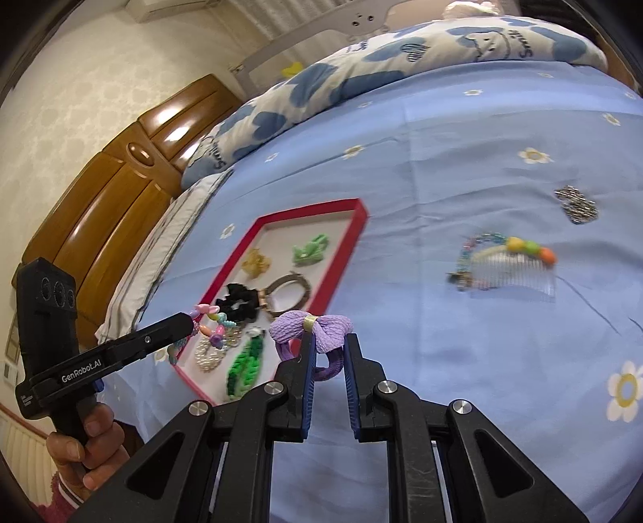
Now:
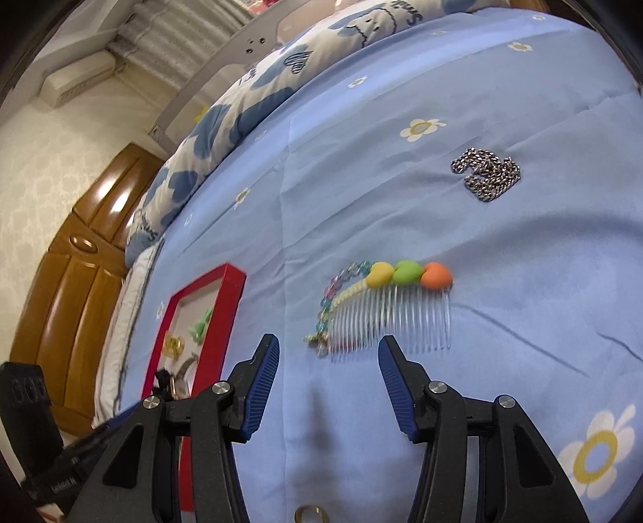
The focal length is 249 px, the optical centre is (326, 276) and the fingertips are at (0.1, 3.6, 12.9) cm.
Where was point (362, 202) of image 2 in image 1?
[489, 193]
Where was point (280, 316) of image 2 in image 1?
[415, 254]
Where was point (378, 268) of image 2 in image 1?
[514, 240]
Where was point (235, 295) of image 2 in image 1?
[359, 229]
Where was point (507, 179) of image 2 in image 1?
[589, 214]
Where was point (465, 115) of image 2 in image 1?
[567, 160]
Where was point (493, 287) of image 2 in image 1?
[578, 273]
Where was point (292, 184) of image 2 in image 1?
[423, 157]
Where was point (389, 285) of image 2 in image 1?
[519, 253]
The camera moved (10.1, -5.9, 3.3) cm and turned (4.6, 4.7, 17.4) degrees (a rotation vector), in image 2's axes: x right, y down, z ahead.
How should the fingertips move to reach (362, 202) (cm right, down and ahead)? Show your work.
Match in image 1: (489, 193)
Lens distortion: too large to triangulate
Estimated depth ≈ 21.2 cm
Right of the camera ≈ 3.2 cm
Down from the camera ≈ -6.5 cm
From the fingertips = (right, down, depth) - fingertips = (3.2, -6.5, 21.2) - (0.1, 3.6, 12.9) = (3.1, -10.1, 8.3) cm
Between the fingers? no
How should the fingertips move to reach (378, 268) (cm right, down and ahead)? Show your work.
Match in image 1: (514, 240)
Lens distortion: too large to triangulate
Estimated depth ≈ 14.9 cm
Right of the camera = (x - centre x) * depth / focal length = (378 - 326) * 14.9 / 249 = 3.1 cm
Down from the camera = (y - centre y) * depth / focal length = (268 - 276) * 14.9 / 249 = -0.5 cm
From the fingertips = (right, down, depth) - fingertips = (3.1, -0.5, 14.9) - (0.1, 3.6, 12.9) = (3.0, -4.1, 2.0) cm
Between the fingers? no
